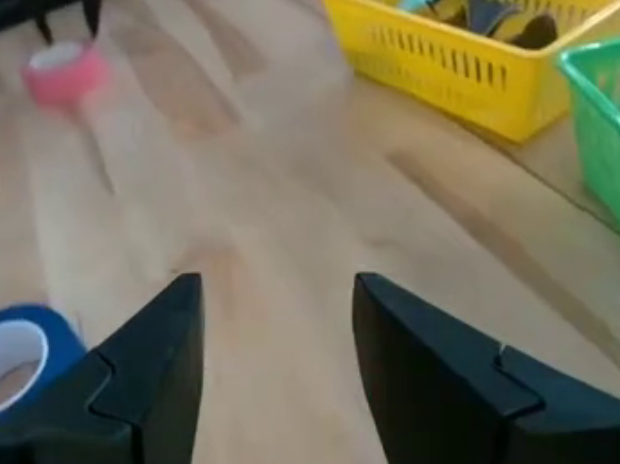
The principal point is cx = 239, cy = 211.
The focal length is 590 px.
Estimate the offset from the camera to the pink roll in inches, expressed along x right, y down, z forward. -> (-4.8, -3.8, 16.5)
